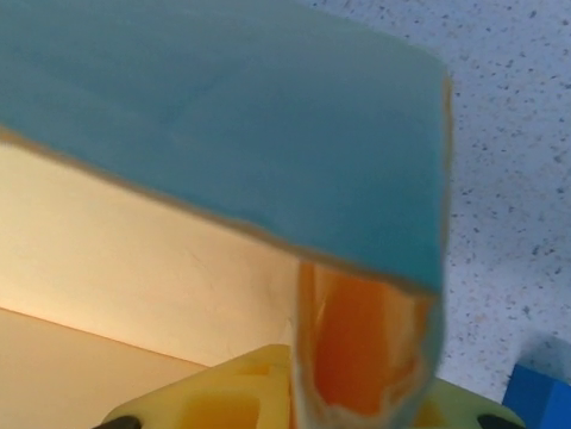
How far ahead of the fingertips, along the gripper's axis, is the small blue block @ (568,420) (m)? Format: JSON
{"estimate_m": 0.071}
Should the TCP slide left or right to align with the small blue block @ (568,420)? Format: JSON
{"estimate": "right"}
